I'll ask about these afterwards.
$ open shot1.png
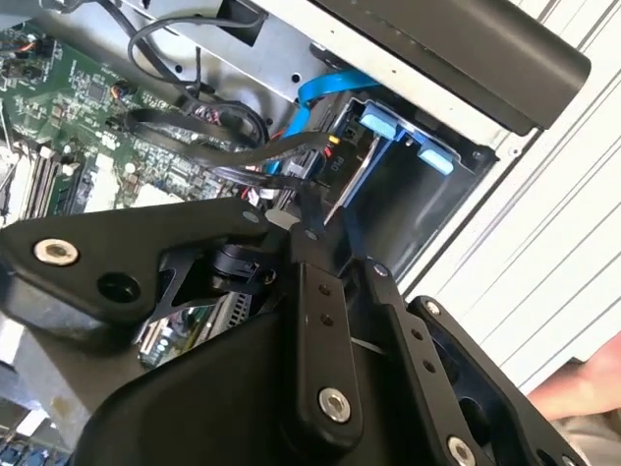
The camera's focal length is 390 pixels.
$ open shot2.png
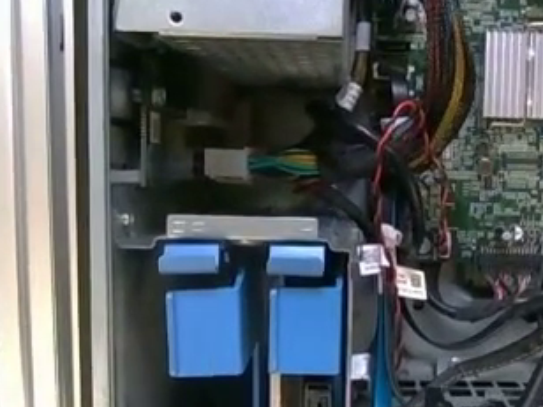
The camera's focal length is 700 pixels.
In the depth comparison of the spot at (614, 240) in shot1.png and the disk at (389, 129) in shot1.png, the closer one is the disk at (389, 129) in shot1.png.
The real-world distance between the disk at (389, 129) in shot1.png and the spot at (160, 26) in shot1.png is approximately 14cm.
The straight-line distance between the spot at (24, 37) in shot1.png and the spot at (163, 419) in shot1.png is 35cm.
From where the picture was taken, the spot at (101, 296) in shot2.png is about 20cm away.
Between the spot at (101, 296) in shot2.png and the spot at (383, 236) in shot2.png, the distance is 13cm.
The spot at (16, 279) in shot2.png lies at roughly 38cm from the camera.
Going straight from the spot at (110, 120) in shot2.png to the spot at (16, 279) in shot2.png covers 20cm.
